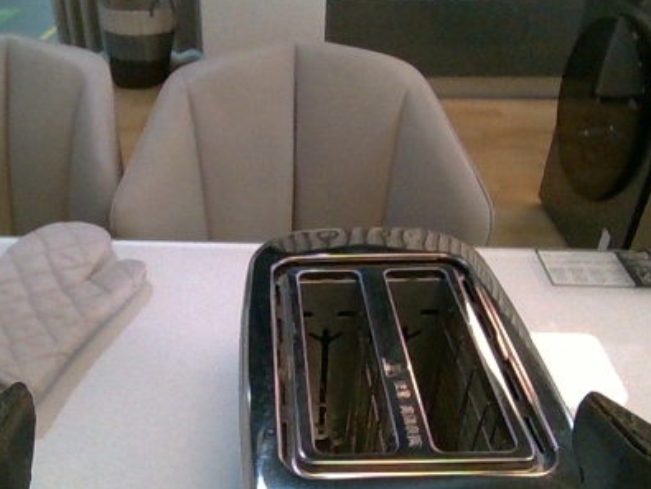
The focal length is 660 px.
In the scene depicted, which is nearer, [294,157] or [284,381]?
[284,381]

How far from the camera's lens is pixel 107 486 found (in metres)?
0.48

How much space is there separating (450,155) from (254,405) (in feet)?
2.12

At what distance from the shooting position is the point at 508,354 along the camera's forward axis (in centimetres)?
35.5

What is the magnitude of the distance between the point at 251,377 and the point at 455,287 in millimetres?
147

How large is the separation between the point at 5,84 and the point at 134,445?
67.6 cm

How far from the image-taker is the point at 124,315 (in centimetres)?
66.0

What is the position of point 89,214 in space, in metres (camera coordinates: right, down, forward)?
(-0.333, -0.042, 0.899)

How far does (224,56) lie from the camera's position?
0.91 metres

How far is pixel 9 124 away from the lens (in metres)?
0.96

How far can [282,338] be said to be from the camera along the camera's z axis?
0.35m

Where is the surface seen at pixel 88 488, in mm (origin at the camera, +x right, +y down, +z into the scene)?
(-180, 186, 477)

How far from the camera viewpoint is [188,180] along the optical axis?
88.8cm

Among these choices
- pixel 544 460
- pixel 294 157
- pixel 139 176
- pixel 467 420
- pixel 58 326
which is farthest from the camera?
pixel 294 157

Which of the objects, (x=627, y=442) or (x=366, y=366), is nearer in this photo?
(x=627, y=442)

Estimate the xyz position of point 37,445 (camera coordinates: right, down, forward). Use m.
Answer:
(-0.235, 0.164, 0.507)

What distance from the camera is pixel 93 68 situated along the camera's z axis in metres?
0.92

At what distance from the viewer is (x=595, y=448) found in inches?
3.87

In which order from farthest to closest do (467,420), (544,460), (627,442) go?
1. (467,420)
2. (544,460)
3. (627,442)

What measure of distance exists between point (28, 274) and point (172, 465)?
28.3 cm

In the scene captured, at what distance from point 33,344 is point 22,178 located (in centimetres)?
50.0

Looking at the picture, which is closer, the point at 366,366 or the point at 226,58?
the point at 366,366

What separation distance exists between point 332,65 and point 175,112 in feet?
0.74
